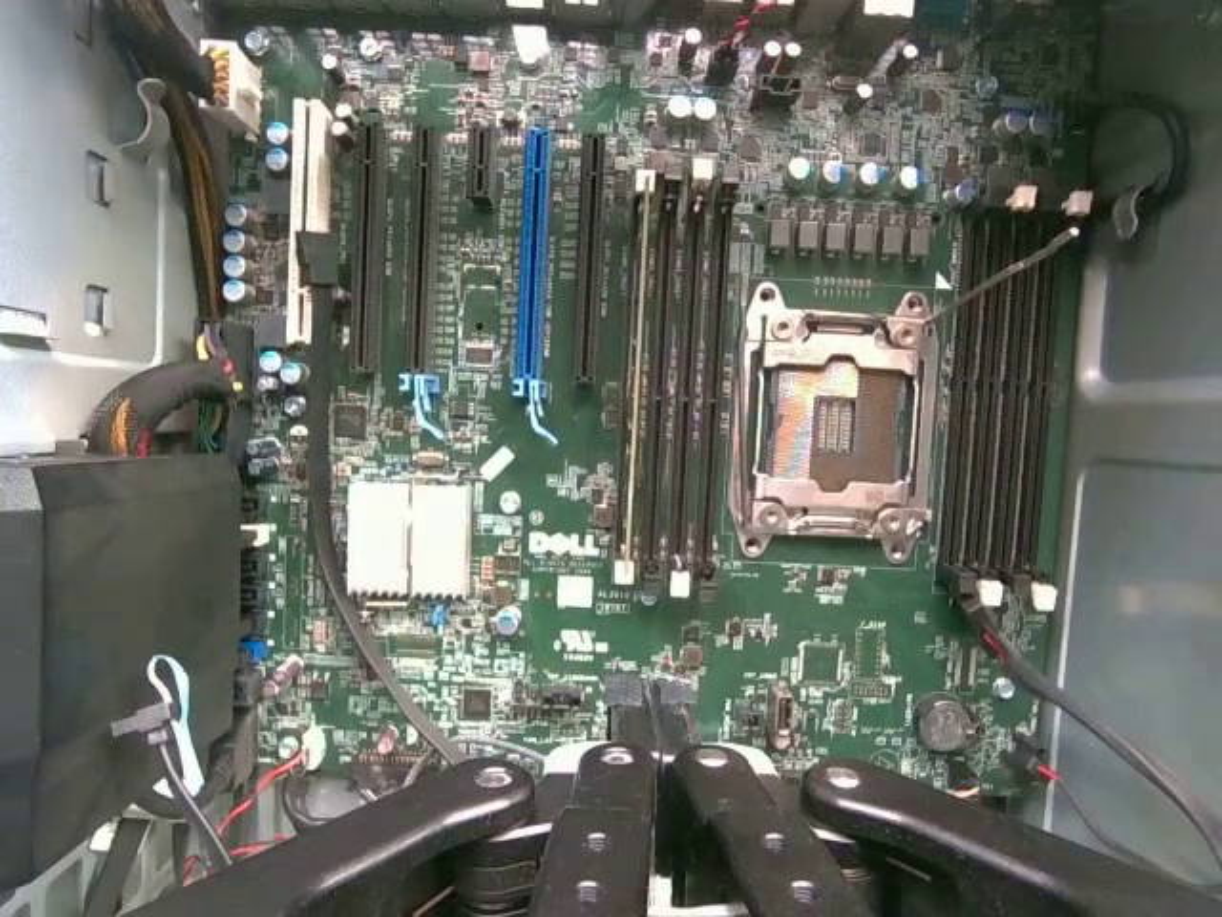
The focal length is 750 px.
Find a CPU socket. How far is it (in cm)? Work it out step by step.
Pixel: (837, 386)
Edges: (828, 535), (837, 311)
Span in the image = √((837 - 828)² + (535 - 311)²) = 224 px
Actual span ≈ 8.4 cm
Depth = focal length × actual span / span in the image = 750 × 8.4 / 224 = 28.1 cm
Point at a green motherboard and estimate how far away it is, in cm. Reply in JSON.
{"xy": [804, 644], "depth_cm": 29.4}
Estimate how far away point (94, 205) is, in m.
0.220
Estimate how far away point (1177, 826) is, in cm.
23.2
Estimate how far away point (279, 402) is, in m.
0.284
